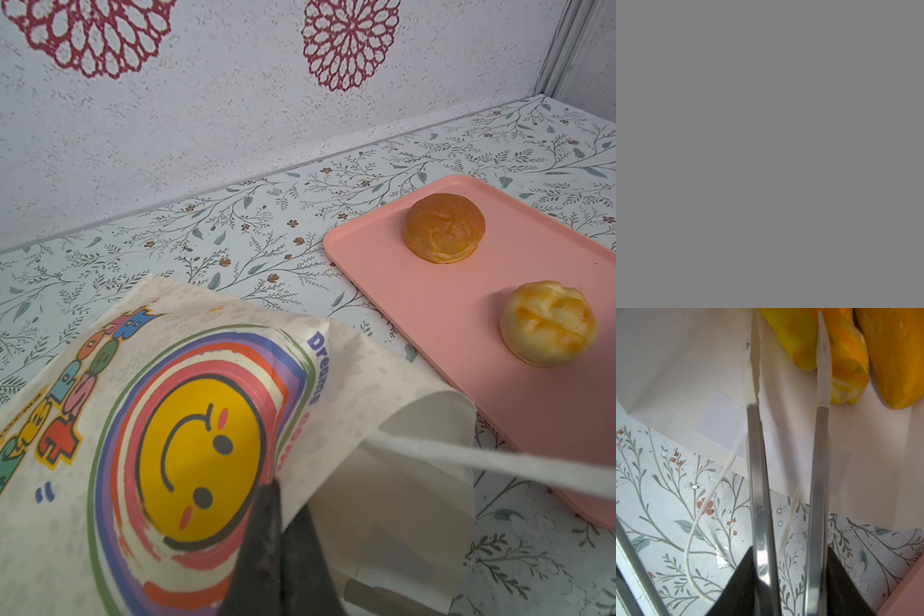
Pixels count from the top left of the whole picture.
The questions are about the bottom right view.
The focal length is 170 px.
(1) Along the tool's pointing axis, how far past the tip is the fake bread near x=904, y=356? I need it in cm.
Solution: 10.1
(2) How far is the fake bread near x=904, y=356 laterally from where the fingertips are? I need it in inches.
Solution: 3.8 to the right
